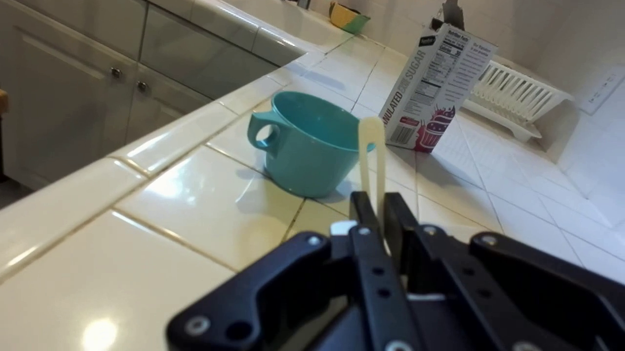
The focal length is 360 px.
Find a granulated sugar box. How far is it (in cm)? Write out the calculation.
Pixel: (434, 87)
Endpoints: (401, 147), (465, 32)
Size in pixels = sqrt((465 - 401)^2 + (147 - 32)^2) = 132 px
Actual size ≈ 16.4 cm
Distance = focal length * actual size / size in pixels = 360 * 16.4 / 132 = 44.7 cm
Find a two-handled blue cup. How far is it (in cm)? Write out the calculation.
Pixel: (312, 155)
Endpoints: (250, 118), (352, 168)
Size in pixels = sqrt((352 - 250)^2 + (168 - 118)^2) = 114 px
Actual size ≈ 9.2 cm
Distance = focal length * actual size / size in pixels = 360 * 9.2 / 114 = 29.1 cm
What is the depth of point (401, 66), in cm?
109.2
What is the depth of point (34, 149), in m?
1.062
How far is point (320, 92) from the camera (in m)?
0.573
